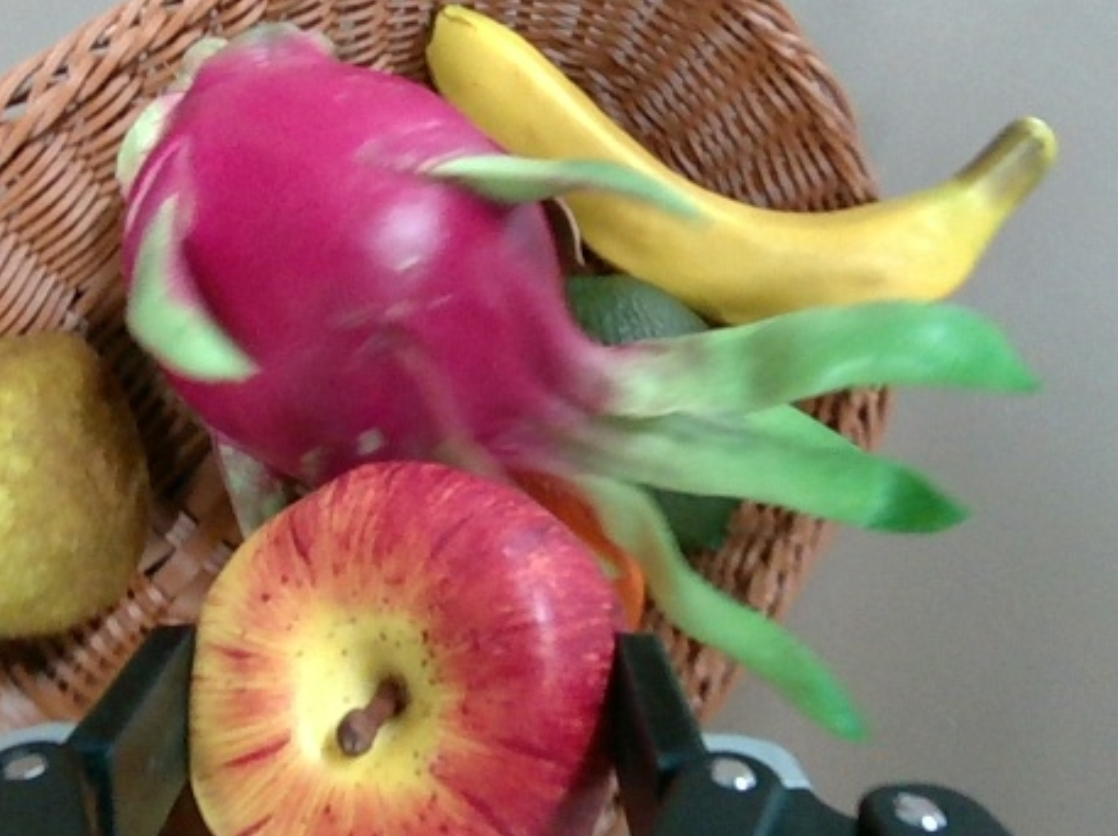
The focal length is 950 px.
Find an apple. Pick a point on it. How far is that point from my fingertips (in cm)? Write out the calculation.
Where the fingertips would meet: at (405, 706), depth ≈ 16.4 cm
Apple: at (409, 693), depth ≈ 13.7 cm
Ahead = object depth - fingertip depth = 13.7 - 16.4 = -2.7 cm
Right of the fingertips ≈ 0.2 cm
Down from the fingertips ≈ -1.2 cm
Straight-line distance = √(ahead² + right² + down²) = √((-2.7)² + 0.2² + (-1.2)²) = 3.0 cm
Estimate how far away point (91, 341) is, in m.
0.269
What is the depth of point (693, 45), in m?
0.330
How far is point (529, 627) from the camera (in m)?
0.134
